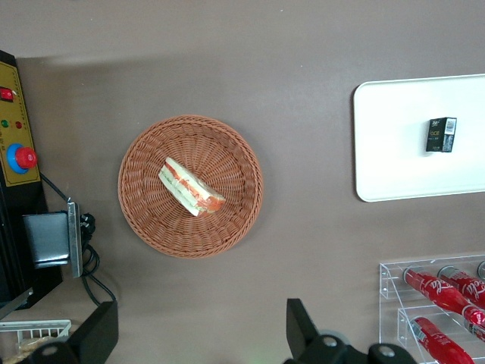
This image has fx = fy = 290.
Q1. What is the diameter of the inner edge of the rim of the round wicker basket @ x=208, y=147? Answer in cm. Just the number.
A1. 27.0

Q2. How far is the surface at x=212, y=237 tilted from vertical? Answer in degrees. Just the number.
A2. 46

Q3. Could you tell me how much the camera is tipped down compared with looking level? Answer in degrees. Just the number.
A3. 84

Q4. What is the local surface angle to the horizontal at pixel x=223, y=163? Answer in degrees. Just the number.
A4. 4

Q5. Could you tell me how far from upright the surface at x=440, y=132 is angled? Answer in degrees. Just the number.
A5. 0

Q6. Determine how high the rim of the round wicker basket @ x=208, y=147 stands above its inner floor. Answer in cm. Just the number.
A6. 5.0

